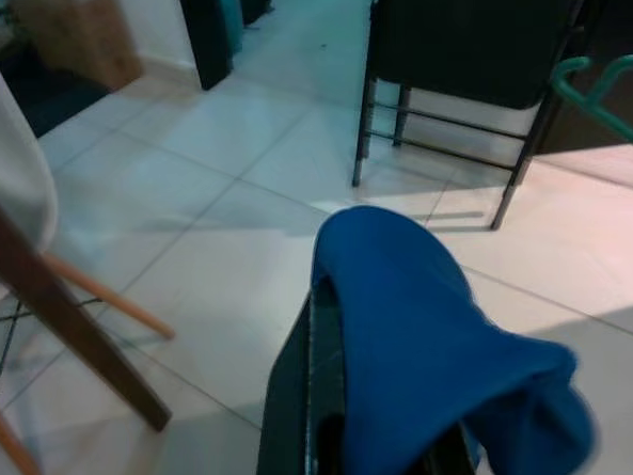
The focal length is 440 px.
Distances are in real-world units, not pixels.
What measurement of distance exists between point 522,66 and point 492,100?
0.083m

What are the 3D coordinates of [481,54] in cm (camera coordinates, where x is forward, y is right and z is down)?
(87.1, 33.4, -37.0)

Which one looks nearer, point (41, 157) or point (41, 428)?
point (41, 157)

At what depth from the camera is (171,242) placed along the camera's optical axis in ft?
3.705

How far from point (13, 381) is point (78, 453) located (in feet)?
0.755

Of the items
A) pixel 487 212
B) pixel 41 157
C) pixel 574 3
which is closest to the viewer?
pixel 41 157

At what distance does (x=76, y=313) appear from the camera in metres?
0.538

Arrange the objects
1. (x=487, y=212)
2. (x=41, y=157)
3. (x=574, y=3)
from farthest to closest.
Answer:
(x=487, y=212)
(x=574, y=3)
(x=41, y=157)

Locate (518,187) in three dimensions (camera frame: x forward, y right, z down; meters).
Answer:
(1.221, 0.566, -0.142)

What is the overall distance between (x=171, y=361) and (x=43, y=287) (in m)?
0.492

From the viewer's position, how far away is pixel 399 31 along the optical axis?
35.47 inches

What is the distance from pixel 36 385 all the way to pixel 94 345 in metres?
0.450

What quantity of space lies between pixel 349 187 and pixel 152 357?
67.0cm

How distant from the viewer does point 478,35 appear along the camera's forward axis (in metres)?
0.853

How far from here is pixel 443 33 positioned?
0.869 meters

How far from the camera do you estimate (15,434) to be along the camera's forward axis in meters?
0.854

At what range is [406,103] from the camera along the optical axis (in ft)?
4.056

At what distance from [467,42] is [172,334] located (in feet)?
2.851

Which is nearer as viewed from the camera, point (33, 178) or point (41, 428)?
point (33, 178)

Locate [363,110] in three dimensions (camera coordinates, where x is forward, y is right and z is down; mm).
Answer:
(1077, 116, -317)

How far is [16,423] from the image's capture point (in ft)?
2.841

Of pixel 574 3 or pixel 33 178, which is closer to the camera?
pixel 33 178

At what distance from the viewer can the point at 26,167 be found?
55.7cm
